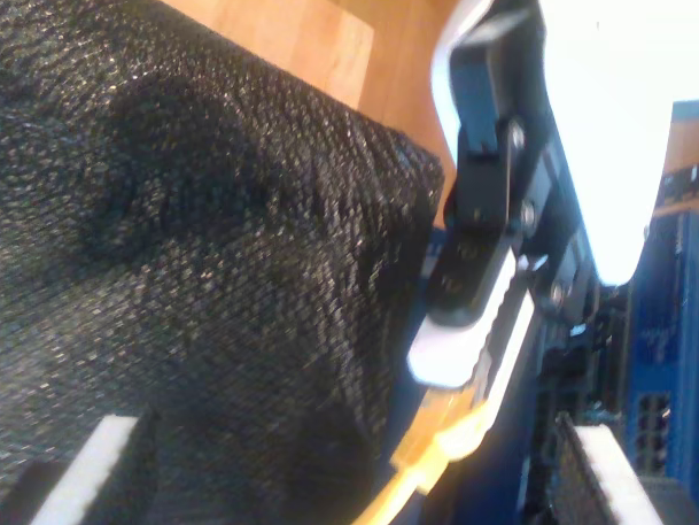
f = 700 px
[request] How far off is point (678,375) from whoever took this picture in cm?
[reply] 50.5cm
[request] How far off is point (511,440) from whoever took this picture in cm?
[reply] 61.0cm
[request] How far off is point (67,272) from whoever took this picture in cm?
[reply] 50.6cm
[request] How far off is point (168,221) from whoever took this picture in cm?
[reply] 54.7cm
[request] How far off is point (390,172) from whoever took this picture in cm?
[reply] 66.3cm
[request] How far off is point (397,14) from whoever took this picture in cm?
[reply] 204.7cm
